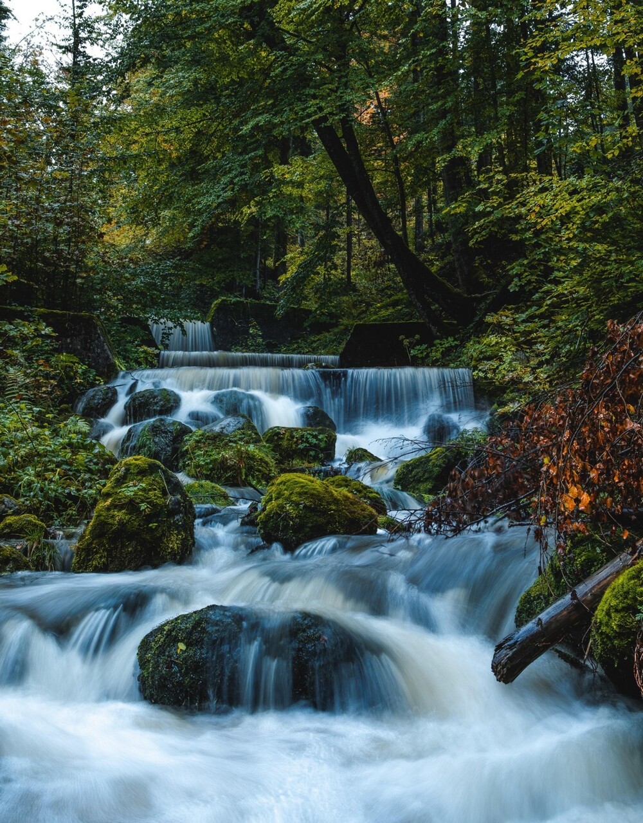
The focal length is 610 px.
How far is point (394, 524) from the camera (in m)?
6.49
